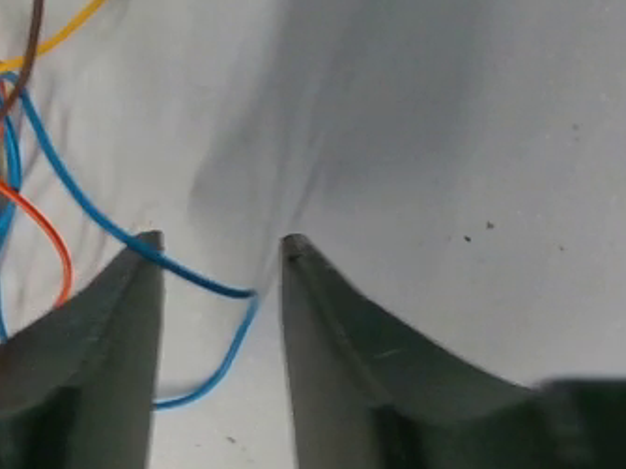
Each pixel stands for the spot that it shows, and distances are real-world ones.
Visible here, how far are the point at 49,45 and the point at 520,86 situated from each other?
98 mm

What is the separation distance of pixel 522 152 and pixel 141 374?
0.084 meters

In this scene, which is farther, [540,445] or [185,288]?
[185,288]

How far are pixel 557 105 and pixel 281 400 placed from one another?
9.5cm

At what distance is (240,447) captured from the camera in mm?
194

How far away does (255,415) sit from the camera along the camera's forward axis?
18.8cm

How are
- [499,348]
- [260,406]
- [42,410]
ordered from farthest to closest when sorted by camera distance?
[260,406], [499,348], [42,410]

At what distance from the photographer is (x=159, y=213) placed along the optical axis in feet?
0.553

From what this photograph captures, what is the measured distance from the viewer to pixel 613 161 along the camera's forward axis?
0.143m

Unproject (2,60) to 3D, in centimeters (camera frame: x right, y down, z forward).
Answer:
(-6.8, -3.8, 15.0)

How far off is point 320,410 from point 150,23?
98 millimetres

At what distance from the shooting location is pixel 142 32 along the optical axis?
15.0 cm

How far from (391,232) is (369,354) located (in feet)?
0.239

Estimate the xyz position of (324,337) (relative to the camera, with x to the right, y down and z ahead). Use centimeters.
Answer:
(0.1, 1.3, 9.4)

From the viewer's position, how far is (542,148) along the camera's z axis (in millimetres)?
144

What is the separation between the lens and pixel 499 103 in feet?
0.466

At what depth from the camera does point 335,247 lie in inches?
6.40

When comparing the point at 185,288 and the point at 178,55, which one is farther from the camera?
the point at 185,288

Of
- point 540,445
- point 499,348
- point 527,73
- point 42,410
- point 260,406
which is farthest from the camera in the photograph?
point 260,406

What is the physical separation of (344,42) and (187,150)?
0.043 m

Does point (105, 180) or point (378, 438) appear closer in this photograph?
point (378, 438)

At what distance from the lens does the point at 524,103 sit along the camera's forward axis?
0.463ft

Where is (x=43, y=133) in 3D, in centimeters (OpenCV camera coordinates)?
(-6.3, -2.3, 16.4)
